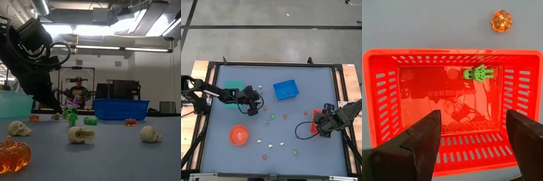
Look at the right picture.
- Relative to the fingertips, is the red tray located at (380, 95) or the pumpkin located at (501, 21) nearer?
- Checking the red tray located at (380, 95) against the pumpkin located at (501, 21), the one nearer my gripper is the red tray.
